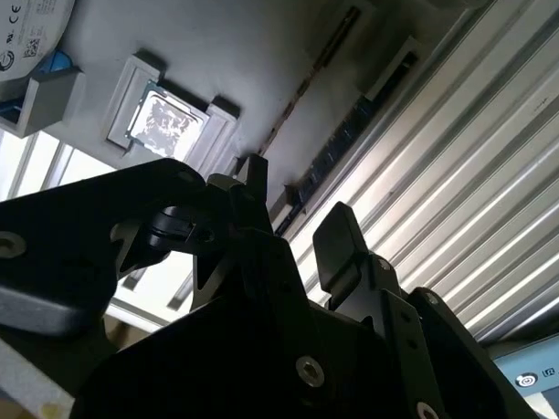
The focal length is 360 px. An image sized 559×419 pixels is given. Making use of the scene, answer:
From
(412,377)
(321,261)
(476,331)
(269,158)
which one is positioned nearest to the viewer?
(412,377)

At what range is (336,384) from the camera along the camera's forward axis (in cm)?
6.7

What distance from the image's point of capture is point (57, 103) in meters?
0.196

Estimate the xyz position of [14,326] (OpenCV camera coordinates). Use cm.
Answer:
(-4.5, 2.0, 6.1)

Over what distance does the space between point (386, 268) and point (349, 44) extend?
0.431ft

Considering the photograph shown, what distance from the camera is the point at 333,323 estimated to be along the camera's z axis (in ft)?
0.282

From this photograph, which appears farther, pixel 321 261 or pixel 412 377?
pixel 321 261

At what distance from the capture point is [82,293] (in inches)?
2.50

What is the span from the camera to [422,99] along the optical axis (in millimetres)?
215

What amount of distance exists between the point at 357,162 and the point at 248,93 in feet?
0.270

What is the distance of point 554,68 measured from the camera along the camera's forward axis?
20.6cm

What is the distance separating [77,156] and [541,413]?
43.2 centimetres

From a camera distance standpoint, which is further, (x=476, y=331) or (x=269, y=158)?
(x=476, y=331)

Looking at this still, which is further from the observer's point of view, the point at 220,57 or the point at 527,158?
the point at 527,158

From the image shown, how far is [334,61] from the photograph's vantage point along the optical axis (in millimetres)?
196

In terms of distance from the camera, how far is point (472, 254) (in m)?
0.272

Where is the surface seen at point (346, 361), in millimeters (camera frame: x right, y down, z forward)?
(14, 33, 77)

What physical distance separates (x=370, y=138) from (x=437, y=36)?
66 mm

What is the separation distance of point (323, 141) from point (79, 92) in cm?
14.5

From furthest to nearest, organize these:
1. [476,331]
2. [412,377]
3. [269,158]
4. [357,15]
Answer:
1. [476,331]
2. [269,158]
3. [357,15]
4. [412,377]

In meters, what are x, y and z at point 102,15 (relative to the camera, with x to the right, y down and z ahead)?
(-0.092, -0.101, 0.186)

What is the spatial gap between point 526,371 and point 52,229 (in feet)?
1.151

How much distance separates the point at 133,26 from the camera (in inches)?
7.44
